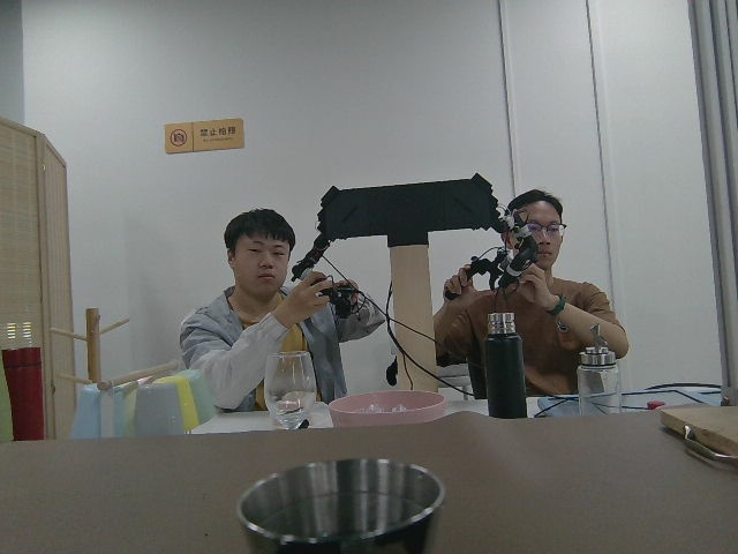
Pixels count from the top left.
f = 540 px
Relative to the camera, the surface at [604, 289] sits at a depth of 8 ft.
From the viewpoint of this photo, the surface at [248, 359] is 4 ft away.
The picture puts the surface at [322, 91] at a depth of 9 ft.
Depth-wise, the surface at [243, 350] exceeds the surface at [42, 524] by 3 ft.
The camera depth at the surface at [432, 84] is 9 ft.
